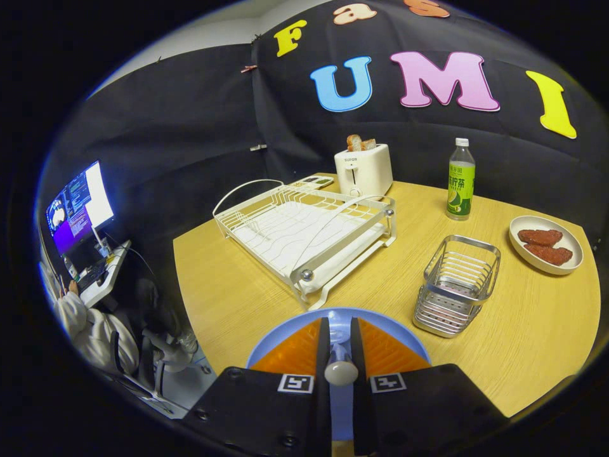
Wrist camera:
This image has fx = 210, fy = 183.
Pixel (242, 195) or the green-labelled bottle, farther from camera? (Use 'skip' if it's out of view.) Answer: Pixel (242, 195).
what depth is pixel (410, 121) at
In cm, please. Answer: About 54.1 centimeters.
